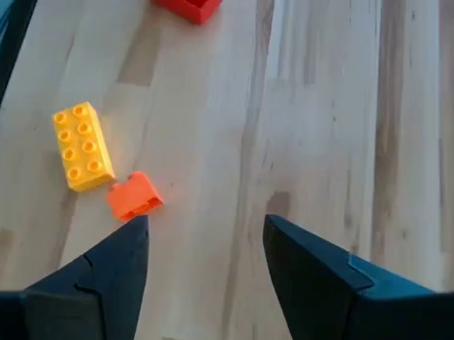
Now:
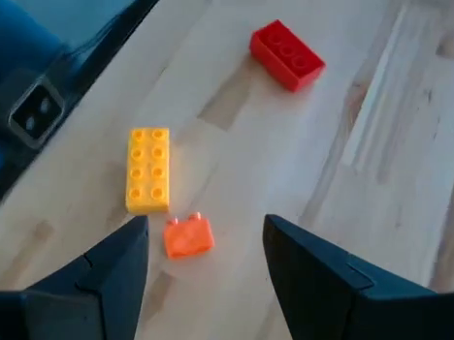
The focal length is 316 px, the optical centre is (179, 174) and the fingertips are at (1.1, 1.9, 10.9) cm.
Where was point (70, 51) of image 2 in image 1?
out of view
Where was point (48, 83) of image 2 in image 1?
out of view
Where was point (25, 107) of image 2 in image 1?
out of view
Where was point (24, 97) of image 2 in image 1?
out of view
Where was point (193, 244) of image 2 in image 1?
[137, 203]
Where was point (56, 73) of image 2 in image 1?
out of view
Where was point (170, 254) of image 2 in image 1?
[117, 218]
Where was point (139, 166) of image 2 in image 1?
[69, 146]
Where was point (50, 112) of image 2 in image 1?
out of view
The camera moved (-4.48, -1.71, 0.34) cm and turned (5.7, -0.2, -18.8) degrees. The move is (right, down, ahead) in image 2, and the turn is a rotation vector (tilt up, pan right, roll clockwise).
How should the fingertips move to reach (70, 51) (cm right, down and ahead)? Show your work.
Same point in image 1: out of view, so can't triangulate
Depth by eye ≈ 26.5 cm
Right of the camera = (x - centre x) × depth / focal length = (70 - 179) × 26.5 / 316 = -9.1 cm
Down from the camera = (y - centre y) × depth / focal length = (51 - 174) × 26.5 / 316 = -10.3 cm
Offset = (right, down, depth) - fingertips = (-9.1, -10.3, 26.5) - (1.1, 1.9, 10.9) = (-10.2, -12.2, 15.6) cm
Between the fingers? no
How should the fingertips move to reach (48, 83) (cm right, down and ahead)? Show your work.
Same point in image 1: out of view, so can't triangulate
Depth by eye ≈ 24.2 cm
Right of the camera ≈ -10.2 cm
Down from the camera ≈ -7.0 cm
Offset = (right, down, depth) - fingertips = (-10.2, -7.0, 24.2) - (1.1, 1.9, 10.9) = (-11.3, -8.9, 13.3) cm
Between the fingers? no
